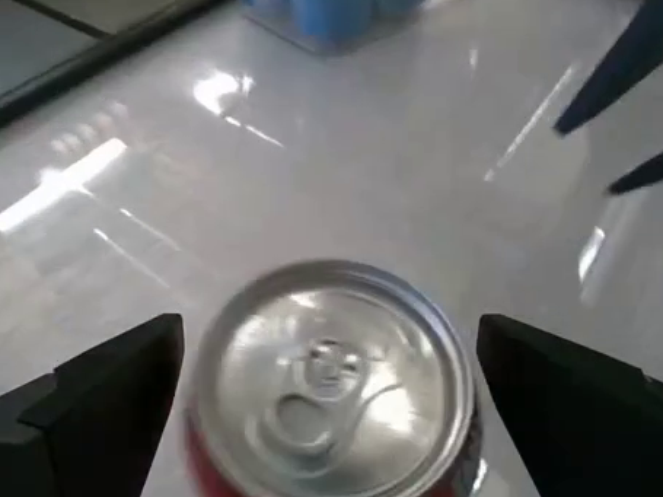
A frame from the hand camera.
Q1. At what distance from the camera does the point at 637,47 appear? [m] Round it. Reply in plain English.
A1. Around 0.18 meters.

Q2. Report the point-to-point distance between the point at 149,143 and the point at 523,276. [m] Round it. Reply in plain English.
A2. It's about 0.25 meters.

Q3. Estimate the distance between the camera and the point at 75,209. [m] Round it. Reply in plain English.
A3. 0.28 meters.

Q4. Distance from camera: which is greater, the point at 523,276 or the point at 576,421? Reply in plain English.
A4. The point at 523,276 is more distant.

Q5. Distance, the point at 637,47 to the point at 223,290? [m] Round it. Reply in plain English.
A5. Somewhere around 0.21 meters.

